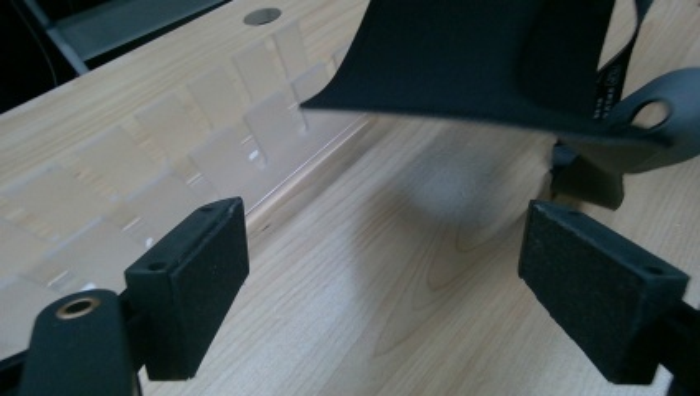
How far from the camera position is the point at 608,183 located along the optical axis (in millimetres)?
231

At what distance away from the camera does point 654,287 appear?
0.063 metres

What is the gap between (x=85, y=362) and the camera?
0.164 ft

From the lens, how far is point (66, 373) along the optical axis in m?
0.048

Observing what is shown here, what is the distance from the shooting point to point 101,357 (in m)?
0.051
